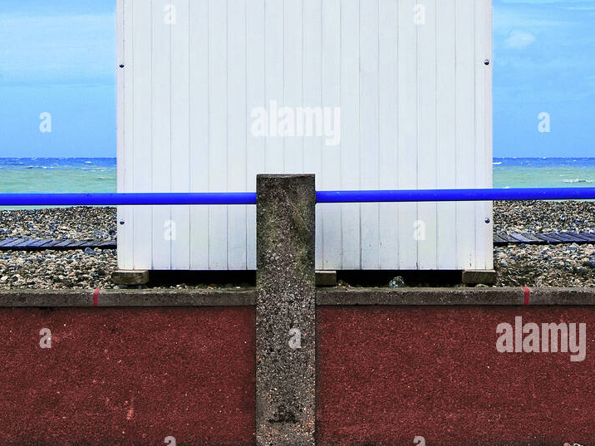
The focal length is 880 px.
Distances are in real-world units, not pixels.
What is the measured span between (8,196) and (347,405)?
6.69 feet

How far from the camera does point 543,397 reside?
15.0 ft

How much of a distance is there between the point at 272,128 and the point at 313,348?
1.97m

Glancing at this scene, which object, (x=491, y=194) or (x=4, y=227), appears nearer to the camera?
(x=491, y=194)

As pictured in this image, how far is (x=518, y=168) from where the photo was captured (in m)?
62.2

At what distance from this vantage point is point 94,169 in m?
57.6

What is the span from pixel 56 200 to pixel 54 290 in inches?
18.1

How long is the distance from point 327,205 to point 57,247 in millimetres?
6428

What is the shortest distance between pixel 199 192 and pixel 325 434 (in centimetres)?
212

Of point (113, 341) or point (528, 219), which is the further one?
point (528, 219)

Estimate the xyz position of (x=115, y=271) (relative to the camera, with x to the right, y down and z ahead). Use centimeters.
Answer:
(-129, 34, 626)

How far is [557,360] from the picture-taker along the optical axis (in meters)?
4.54

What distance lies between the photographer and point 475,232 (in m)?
6.10

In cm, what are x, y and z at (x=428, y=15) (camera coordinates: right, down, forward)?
(91, -144, 598)

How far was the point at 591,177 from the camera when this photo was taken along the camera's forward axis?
49440mm

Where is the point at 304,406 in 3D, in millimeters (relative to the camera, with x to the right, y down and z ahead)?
(36, 940, 4573)

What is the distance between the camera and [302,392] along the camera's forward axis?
4564 millimetres

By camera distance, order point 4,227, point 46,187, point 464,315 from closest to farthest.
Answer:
point 464,315
point 4,227
point 46,187

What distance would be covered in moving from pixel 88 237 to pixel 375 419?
9.77 m

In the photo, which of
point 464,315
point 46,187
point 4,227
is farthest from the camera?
point 46,187

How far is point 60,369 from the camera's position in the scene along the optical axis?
4569mm

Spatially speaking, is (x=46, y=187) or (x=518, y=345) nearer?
(x=518, y=345)

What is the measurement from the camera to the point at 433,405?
4.58m
